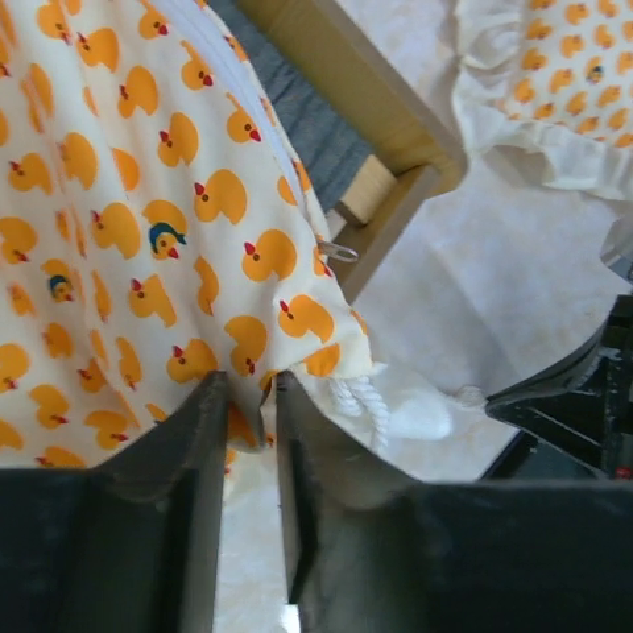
Operator: For alignment with the white ruffle seen at [590, 165], is a left correction of the hand required?
Robot: No
Operator: The small ruffled orange-dotted pillow seen at [561, 82] — how far ahead of the fingertips along the approach axis? A rough figure will do.
Robot: 26cm
Operator: If I wanted my jaws lined up with the small ruffled orange-dotted pillow seen at [561, 82], how far would I slide sideways? A rough figure will do.
Robot: Right 21cm
Operator: What is the depth gap between the gripper fingertips and the white ruffle seen at [590, 165], along the approach direction only? A rough figure will do.
Robot: 26cm
